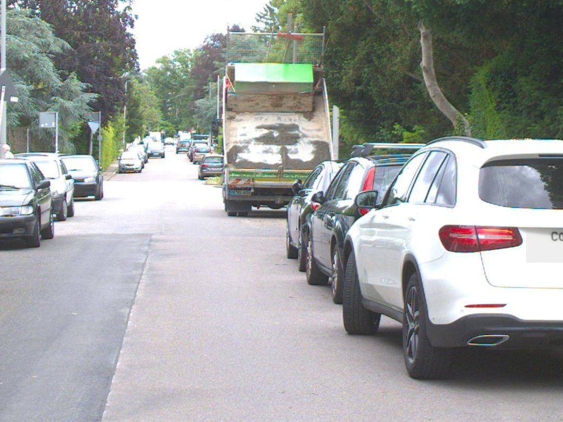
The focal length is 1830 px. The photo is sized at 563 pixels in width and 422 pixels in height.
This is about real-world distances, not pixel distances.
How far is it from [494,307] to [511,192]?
0.75m

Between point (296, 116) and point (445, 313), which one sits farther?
point (296, 116)

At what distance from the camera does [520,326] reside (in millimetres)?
11535

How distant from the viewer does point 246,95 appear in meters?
43.5

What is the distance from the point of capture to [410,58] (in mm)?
41534

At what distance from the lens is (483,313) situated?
458 inches

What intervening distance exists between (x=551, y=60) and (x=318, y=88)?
14868 mm

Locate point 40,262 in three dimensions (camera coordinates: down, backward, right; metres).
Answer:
(0.71, -25.16, -3.33)

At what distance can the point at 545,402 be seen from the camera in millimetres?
11594

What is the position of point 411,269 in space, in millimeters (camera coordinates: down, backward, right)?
(414, -13130, 928)

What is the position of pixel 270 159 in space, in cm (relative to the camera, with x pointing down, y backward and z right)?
(-118, -4186, -26)

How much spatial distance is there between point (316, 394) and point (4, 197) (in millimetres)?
17081

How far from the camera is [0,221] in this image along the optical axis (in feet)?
91.8

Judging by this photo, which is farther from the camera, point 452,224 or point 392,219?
point 392,219

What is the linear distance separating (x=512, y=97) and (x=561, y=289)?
60.9 feet

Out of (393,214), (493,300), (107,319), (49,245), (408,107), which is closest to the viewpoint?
(493,300)

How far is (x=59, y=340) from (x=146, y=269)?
27.9ft

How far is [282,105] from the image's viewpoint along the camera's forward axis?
43.6m

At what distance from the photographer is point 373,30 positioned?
44843mm

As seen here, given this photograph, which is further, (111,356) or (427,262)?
(111,356)

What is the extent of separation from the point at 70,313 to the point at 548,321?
21.8ft

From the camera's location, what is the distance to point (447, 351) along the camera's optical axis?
1194 cm

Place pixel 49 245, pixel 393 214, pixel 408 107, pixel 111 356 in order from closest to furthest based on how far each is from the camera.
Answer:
pixel 111 356 < pixel 393 214 < pixel 49 245 < pixel 408 107
